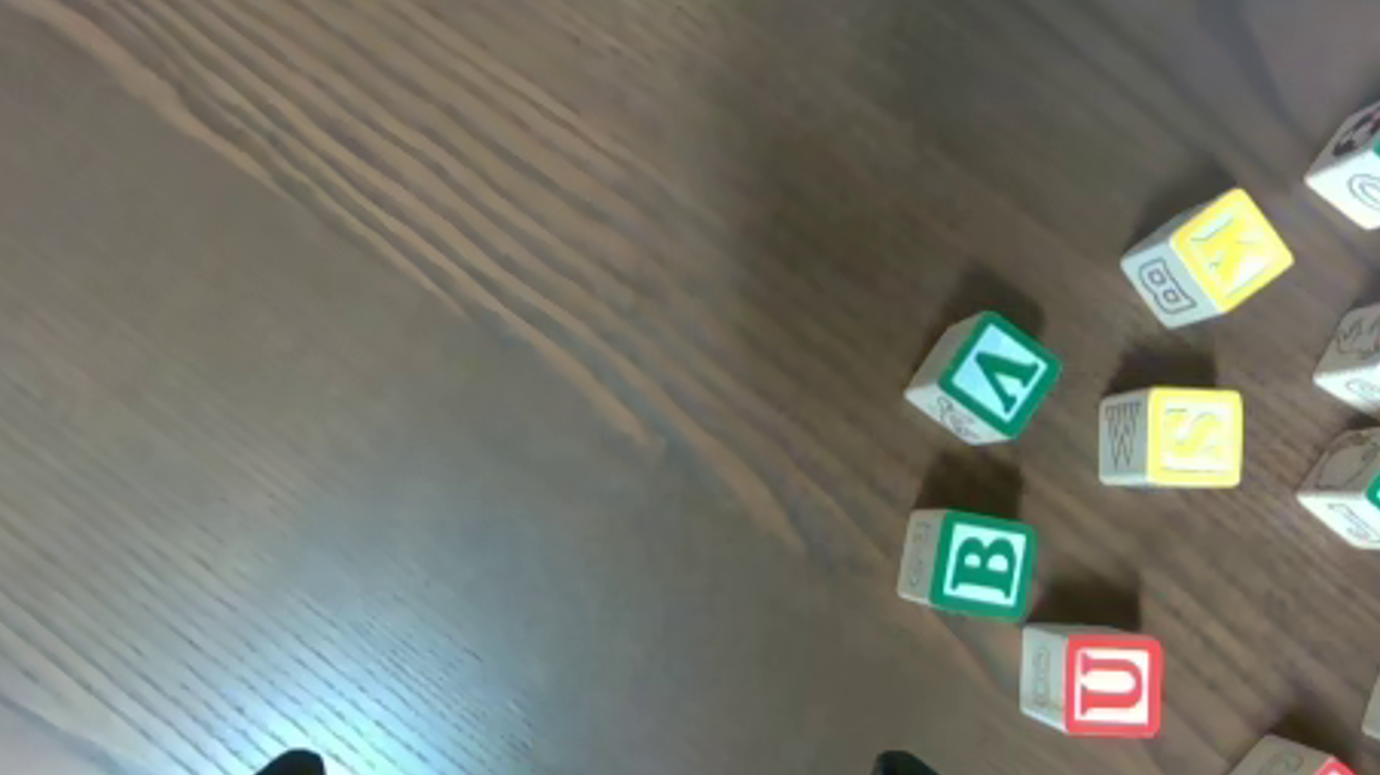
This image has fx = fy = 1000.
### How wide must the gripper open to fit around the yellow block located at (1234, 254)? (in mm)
I'd put it at 31 mm.

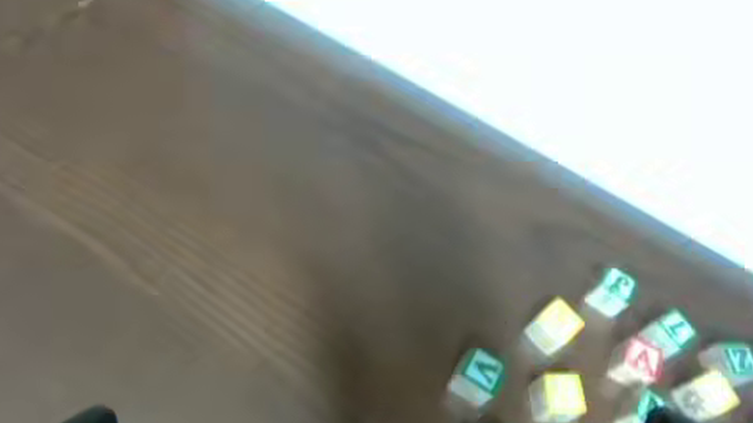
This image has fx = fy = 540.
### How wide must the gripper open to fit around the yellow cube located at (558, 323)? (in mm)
I'd put it at 41 mm.

